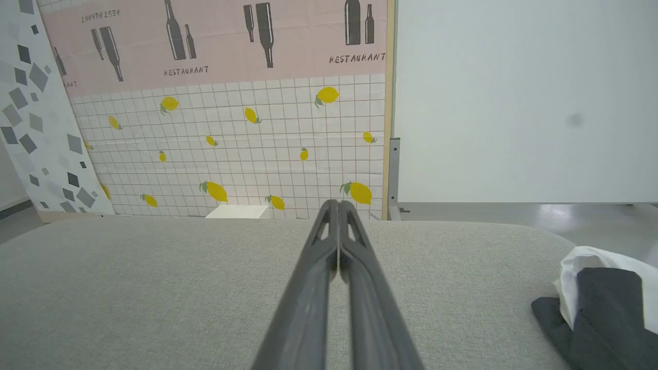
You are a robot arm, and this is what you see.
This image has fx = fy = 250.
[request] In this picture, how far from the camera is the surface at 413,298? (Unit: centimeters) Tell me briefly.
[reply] Measured from the camera, the surface at 413,298 is 25.6 centimeters away.
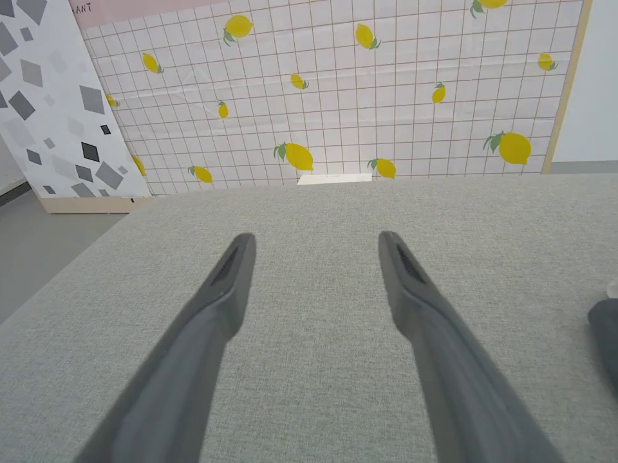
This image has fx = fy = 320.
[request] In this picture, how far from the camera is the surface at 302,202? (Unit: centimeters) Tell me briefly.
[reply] Measured from the camera, the surface at 302,202 is 38.6 centimeters away.
